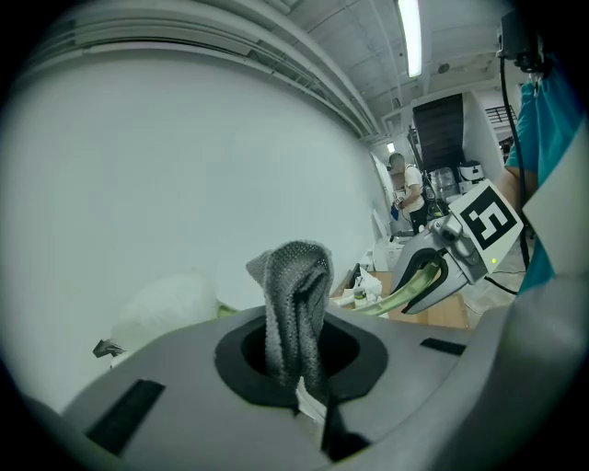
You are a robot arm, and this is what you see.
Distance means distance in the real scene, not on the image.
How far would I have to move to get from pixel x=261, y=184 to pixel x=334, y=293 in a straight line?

841 millimeters

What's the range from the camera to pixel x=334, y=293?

911 millimeters

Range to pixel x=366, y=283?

788 millimeters

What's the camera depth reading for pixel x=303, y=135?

971 millimeters

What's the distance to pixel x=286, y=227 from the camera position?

736 millimeters

